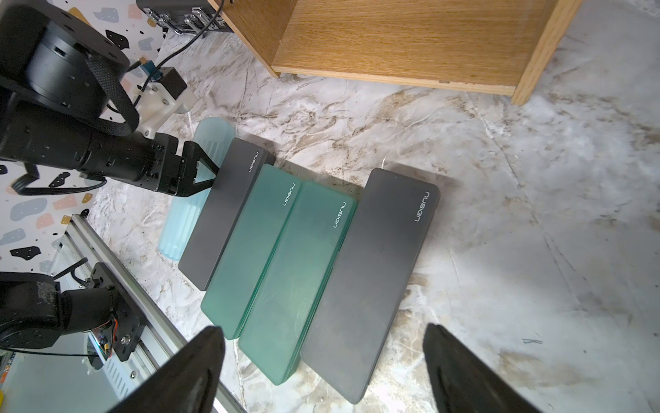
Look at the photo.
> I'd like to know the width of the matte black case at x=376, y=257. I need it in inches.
About 2.7 in.
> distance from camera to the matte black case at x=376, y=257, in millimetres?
About 218 mm.
